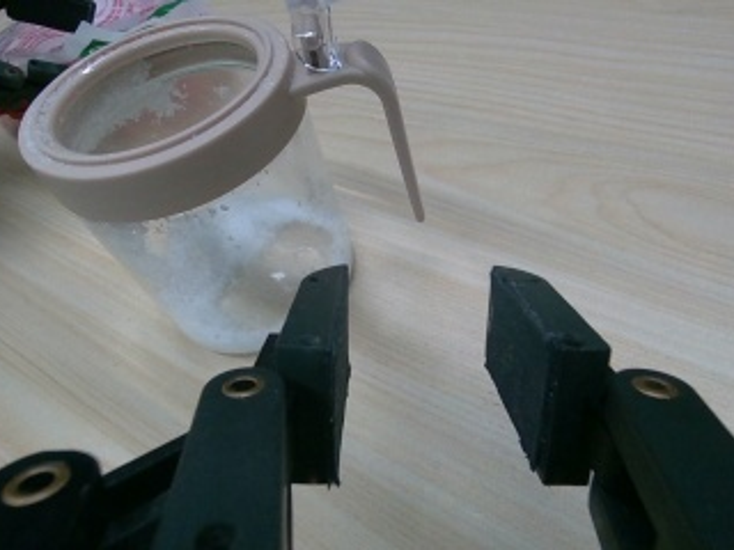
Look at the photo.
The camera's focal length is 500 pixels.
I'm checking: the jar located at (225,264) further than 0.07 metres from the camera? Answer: yes
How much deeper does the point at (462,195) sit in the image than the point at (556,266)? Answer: 0.03 metres
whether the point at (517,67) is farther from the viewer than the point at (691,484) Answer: yes
